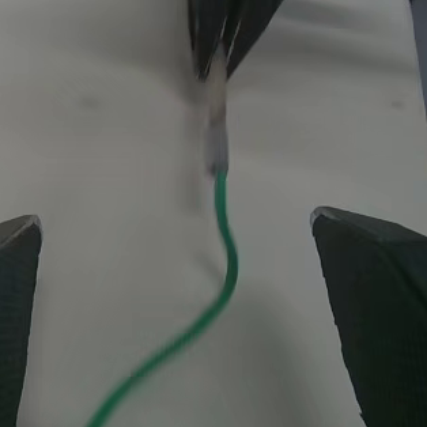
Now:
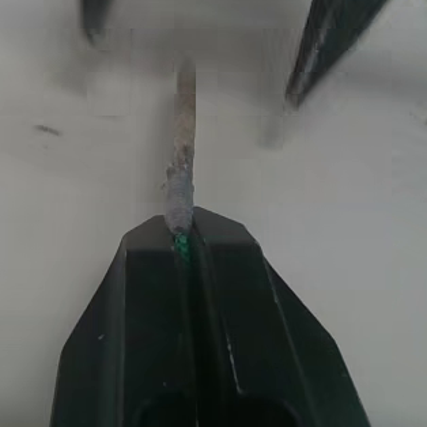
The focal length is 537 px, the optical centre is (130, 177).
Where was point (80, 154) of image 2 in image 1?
[117, 121]
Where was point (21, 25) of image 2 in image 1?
[68, 20]
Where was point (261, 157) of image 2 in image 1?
[256, 125]
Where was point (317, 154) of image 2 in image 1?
[301, 124]
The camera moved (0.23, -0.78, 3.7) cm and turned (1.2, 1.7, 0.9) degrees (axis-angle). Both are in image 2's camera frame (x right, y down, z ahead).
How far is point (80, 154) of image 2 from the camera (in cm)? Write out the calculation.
In image 1: (117, 121)
Lens distortion: small
Without the rotation = (117, 121) rotated by (-1.2, -1.7, -0.9) degrees = (100, 133)
Shift in y = 133 − 154 = -21 px
Pixels from centre = 133 − 177 = -44 px
Depth = (focal length × move down − pixels from centre × move ahead) ÷ shift = (537 × (-0.78) − (-44) × 3.7) ÷ (-21) = (-418.86 − (-162.8)) ÷ (-21) = -256.06 ÷ (-21) = 12.2 cm
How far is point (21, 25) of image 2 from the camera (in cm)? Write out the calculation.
In image 1: (68, 20)
Lens distortion: small
Without the rotation = (68, 20) rotated by (-1.2, -1.7, -0.9) degrees = (50, 33)
Shift in x = 50 − 21 = 29 px
Pixels from centre = 50 − 130 = -80 px
Depth = (focal length × move right − pixels from centre × move ahead) ÷ shift = (537 × 0.23 − (-80) × 3.7) ÷ 29 = (123.51 − (-296)) ÷ 29 = 419.51 ÷ 29 = 14.5 cm
